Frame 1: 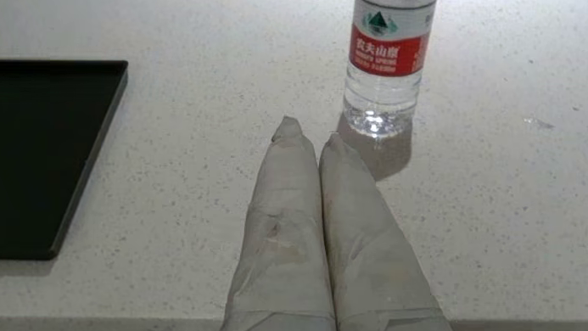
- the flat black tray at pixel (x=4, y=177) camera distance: 42.0 cm
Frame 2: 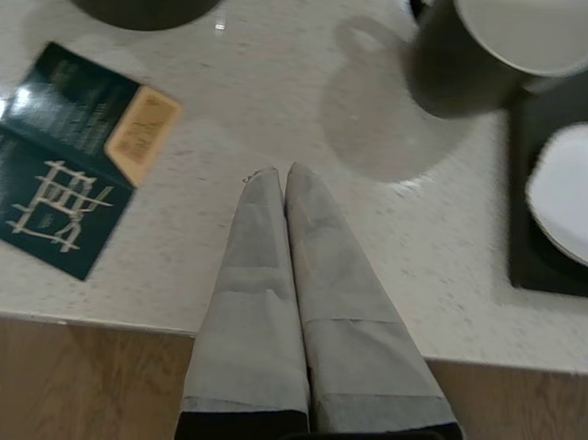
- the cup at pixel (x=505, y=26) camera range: 30.0 cm
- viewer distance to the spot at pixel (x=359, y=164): 35.6 cm
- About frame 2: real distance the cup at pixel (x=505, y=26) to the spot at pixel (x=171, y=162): 21.0 cm
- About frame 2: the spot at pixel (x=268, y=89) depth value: 35.3 cm
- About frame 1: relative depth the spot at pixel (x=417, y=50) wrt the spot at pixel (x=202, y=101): -8.3 cm
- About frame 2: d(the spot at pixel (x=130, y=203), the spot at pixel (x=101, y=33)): 12.2 cm
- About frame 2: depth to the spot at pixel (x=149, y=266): 31.0 cm
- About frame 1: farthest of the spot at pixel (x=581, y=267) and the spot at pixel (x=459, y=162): the spot at pixel (x=459, y=162)
